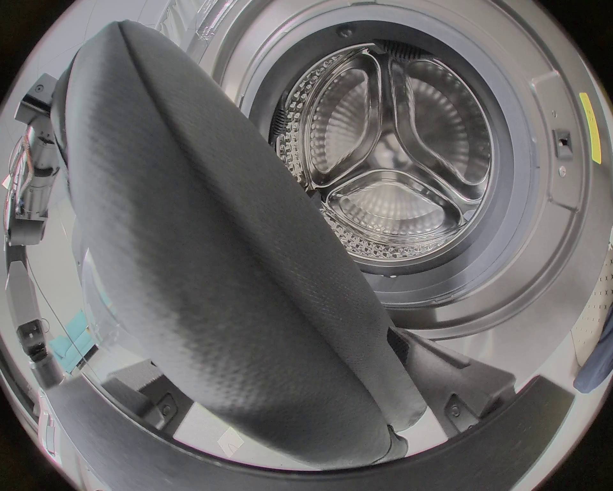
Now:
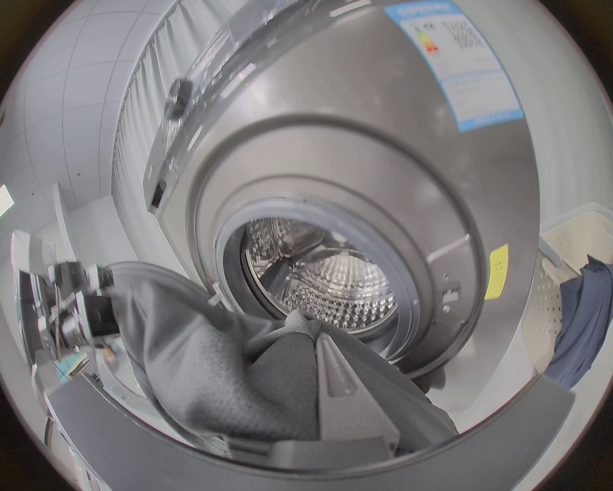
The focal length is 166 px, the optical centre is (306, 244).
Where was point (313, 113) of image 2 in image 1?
out of view
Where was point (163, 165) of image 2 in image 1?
[193, 39]
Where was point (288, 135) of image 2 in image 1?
out of view
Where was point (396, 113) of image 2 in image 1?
out of view
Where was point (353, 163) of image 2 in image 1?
out of view
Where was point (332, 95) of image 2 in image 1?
out of view
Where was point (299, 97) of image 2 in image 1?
out of view
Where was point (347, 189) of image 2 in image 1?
out of view
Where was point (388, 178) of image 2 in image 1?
out of view
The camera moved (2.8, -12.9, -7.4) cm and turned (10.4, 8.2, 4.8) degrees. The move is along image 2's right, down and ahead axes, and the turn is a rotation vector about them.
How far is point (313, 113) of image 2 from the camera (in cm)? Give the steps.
Same point in image 1: out of view, so can't triangulate
Estimated depth ~ 10.7 cm
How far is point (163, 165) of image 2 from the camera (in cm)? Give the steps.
Same point in image 1: (193, 39)
Lens distortion: too large to triangulate
Estimated depth ~ 19.5 cm
